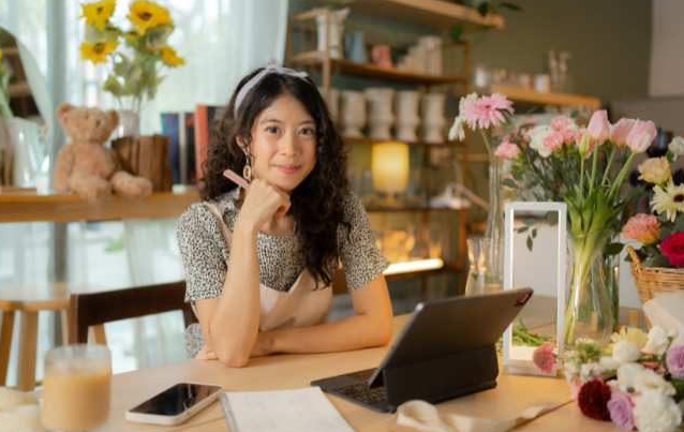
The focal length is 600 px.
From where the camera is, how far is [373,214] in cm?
334

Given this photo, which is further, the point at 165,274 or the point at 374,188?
the point at 374,188

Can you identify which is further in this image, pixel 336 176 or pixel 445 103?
pixel 445 103

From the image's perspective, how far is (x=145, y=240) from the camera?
257cm

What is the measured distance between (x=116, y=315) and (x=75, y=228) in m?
1.30

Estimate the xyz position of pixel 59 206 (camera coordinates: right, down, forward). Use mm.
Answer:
(-907, -31, 1922)

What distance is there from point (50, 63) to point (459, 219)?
258 centimetres

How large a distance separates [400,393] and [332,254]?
0.62 m

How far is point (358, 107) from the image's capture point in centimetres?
304

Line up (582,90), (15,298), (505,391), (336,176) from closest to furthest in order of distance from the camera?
(505,391)
(336,176)
(15,298)
(582,90)

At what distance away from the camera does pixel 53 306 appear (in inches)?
70.9

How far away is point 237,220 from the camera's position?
120 cm

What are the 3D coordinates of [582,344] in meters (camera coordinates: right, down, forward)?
(0.37, 0.20, 0.91)

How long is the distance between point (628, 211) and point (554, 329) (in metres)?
0.35

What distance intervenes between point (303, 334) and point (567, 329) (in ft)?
1.66

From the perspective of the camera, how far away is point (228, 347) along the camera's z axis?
1.08m

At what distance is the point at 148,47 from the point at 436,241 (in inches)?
75.0

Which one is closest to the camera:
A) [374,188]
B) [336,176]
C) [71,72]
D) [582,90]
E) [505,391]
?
[505,391]

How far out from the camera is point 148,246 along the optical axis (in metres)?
2.58

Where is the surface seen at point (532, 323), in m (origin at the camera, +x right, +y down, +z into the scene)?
(0.36, 0.20, 1.12)

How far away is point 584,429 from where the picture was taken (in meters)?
0.82

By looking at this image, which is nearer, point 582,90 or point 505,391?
point 505,391

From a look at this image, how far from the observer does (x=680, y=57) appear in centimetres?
534
